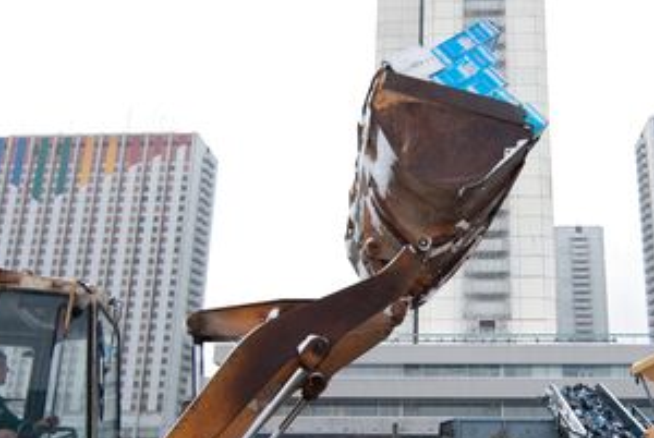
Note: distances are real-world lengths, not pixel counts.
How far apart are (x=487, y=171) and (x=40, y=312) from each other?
101 inches

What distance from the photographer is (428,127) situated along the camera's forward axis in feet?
12.3

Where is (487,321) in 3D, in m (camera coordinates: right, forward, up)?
(15.14, 65.05, -9.71)

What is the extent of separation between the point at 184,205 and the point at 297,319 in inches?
2743

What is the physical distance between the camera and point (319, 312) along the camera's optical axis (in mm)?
3905

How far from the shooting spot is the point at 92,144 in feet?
253

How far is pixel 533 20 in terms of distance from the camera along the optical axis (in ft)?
241

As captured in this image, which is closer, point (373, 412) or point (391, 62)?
point (391, 62)

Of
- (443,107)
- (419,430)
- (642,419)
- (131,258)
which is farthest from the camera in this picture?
(131,258)

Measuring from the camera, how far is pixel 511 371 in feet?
186

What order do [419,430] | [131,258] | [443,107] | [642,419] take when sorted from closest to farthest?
[443,107], [642,419], [419,430], [131,258]

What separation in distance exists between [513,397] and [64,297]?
5487 centimetres

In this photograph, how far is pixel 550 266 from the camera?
65656mm

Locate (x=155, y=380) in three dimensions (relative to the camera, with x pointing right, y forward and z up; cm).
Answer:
(-1548, 6354, -1476)

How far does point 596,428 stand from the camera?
1073cm

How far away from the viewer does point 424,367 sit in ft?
187

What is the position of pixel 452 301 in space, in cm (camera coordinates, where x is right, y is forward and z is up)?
(1179, 6504, -784)

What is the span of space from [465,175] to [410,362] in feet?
181

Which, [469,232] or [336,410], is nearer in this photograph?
[469,232]

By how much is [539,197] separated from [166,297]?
36.6m

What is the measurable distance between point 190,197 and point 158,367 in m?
17.8

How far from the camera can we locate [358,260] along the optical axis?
4.43 meters
